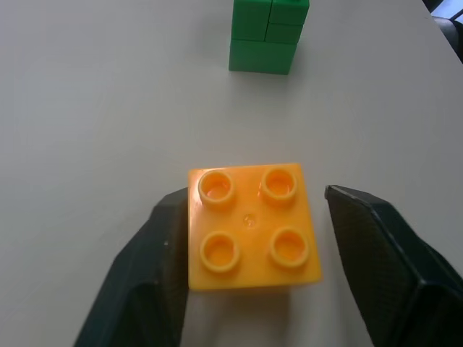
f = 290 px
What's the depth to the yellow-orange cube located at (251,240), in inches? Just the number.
3
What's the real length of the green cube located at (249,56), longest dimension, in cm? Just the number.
3
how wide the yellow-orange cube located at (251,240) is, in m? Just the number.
0.03
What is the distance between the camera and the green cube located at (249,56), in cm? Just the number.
14
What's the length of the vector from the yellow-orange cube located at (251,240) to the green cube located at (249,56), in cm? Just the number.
10
